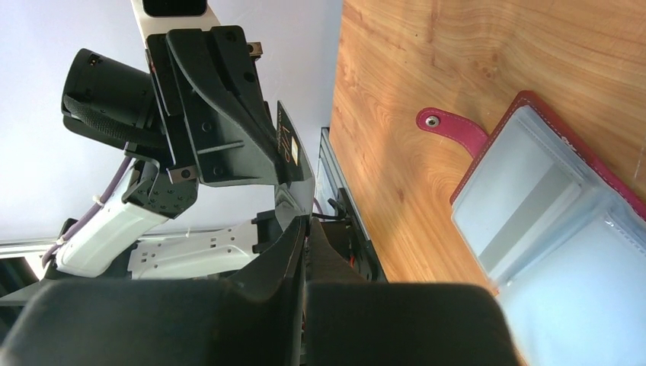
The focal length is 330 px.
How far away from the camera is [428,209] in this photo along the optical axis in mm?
303

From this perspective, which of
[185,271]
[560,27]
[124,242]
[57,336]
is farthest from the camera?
[185,271]

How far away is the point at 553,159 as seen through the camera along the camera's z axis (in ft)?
0.53

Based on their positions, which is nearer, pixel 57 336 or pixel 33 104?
pixel 57 336

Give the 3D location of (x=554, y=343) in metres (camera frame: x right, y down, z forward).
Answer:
(0.118, 0.082, 0.163)

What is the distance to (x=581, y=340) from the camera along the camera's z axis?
149 mm

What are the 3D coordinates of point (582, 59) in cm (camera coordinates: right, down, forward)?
(12.5, -5.8, 15.5)

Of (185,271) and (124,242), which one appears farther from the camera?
(185,271)

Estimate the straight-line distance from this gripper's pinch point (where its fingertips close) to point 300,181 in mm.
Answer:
28

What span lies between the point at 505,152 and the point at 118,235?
1.324ft

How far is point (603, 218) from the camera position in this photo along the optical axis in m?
0.14

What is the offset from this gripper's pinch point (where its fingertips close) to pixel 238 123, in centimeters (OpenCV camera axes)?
(-3.9, -5.1, 3.0)

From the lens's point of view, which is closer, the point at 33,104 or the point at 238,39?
the point at 238,39

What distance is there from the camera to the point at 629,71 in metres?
0.14

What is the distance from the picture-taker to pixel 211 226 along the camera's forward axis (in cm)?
83.5

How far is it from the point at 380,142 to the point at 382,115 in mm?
33

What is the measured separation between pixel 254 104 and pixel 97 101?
0.14 meters

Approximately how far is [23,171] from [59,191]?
0.235 feet

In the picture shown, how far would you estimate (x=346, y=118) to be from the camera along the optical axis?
55.6 cm

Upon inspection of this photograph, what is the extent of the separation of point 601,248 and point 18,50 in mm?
792

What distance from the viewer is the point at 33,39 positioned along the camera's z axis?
0.54 meters

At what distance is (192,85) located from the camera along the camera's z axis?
0.641ft

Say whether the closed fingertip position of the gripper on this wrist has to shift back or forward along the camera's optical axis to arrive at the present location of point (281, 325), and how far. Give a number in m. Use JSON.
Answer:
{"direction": "back", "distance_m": 0.097}

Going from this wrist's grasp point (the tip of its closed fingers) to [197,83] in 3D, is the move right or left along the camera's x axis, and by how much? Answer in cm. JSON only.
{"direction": "left", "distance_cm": 6.7}

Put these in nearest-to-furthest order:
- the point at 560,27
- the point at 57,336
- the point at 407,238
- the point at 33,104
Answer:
the point at 57,336 → the point at 560,27 → the point at 407,238 → the point at 33,104

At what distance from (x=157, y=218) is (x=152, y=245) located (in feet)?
0.47

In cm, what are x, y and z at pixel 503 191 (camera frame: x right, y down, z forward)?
(10.9, 0.6, 19.4)
